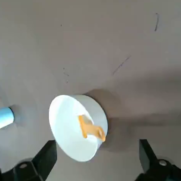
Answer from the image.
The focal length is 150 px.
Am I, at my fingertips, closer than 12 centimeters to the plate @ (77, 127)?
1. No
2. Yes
1
